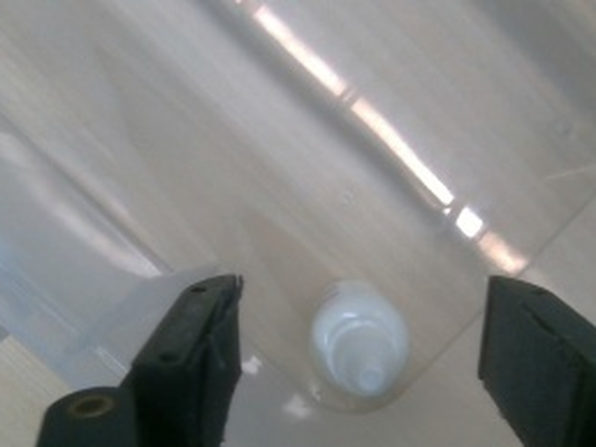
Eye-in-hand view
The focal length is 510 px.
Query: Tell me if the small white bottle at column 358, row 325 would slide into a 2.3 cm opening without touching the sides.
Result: Nope.
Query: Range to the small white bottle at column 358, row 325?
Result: 208 mm.
